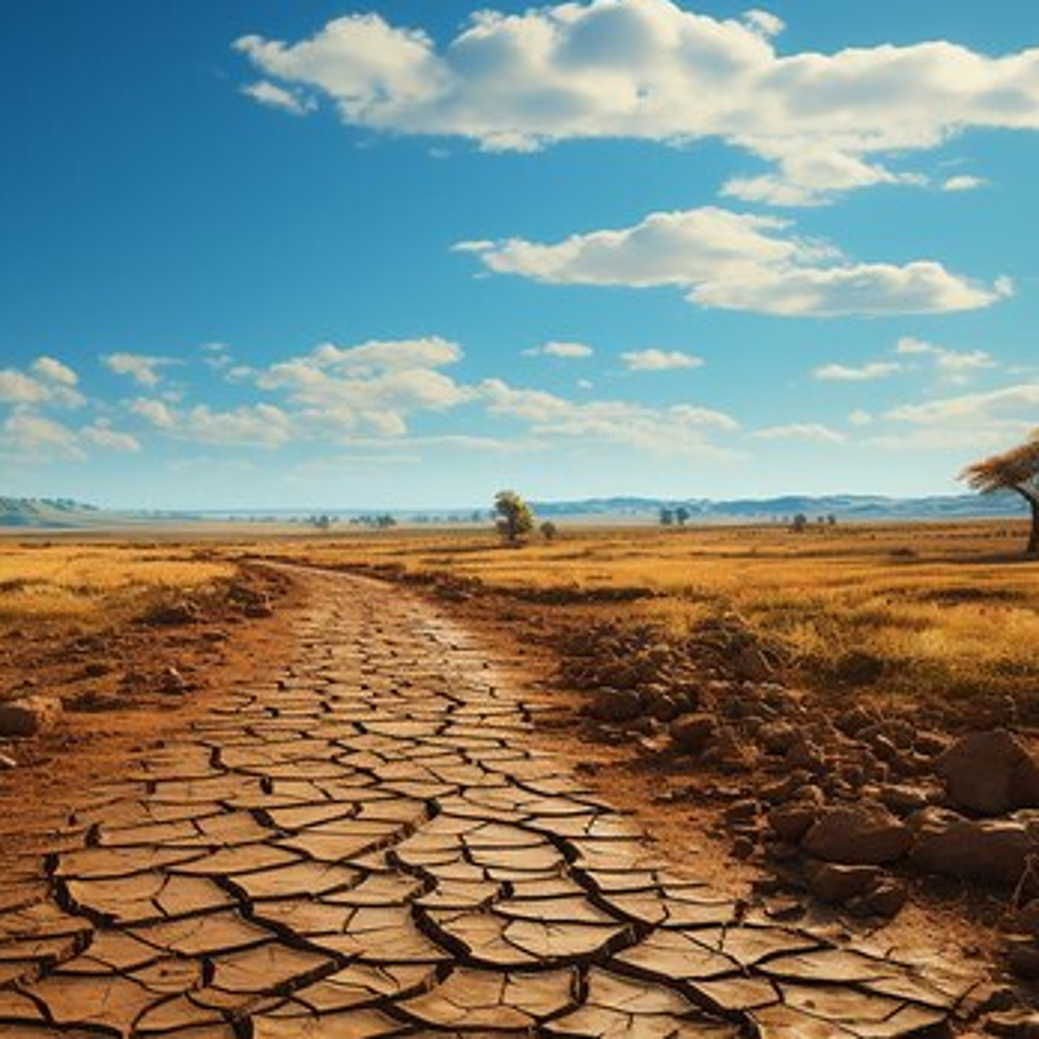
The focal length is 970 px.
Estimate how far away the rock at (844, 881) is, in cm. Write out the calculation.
Edge pixels: (807, 882), (879, 885)
Actual size ≈ 35.5 cm
Size in pixels = √((879 - 807)² + (885 - 882)²) = 72 px
Depth = focal length × actual size / size in pixels = 970 × 35.5 / 72 = 478.3 cm
